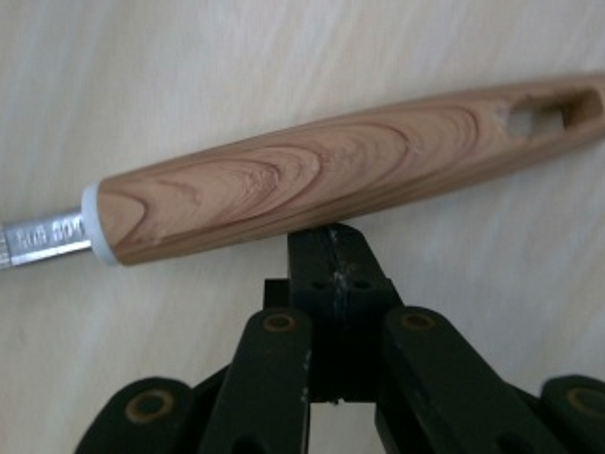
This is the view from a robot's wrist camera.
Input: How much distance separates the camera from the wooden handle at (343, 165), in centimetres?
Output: About 9.5 centimetres
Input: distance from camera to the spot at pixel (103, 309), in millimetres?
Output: About 115 millimetres
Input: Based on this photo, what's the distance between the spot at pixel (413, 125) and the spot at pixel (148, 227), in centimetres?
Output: About 6.6 centimetres
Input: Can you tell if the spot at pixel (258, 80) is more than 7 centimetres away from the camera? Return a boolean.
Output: True
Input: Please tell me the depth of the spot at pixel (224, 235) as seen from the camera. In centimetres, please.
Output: About 9.8 centimetres
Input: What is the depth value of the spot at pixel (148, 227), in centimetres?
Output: About 9.6 centimetres
